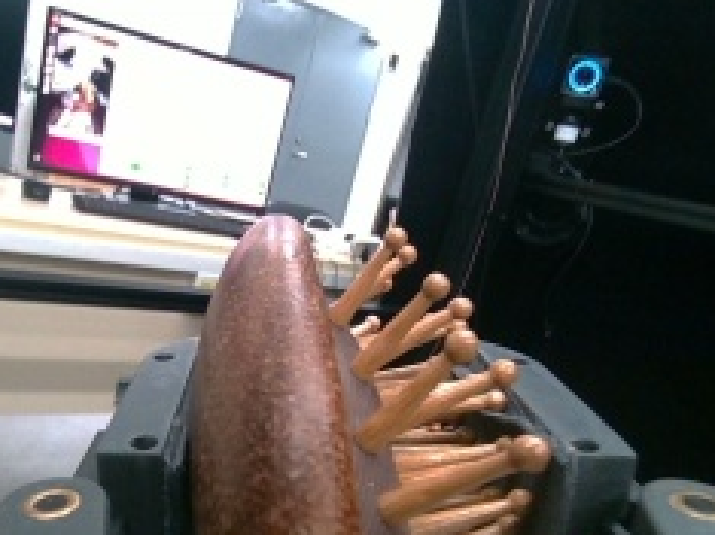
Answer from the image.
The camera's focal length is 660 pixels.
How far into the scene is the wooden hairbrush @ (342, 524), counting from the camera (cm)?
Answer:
Looks like 6.9 cm.
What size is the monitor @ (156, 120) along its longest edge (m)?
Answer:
About 0.599 m, I think.
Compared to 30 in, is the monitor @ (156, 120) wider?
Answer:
No.
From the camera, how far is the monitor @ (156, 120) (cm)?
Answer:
Looks like 158.7 cm.
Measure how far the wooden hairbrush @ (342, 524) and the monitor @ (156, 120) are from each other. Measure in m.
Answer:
Straight line: 1.651 m.
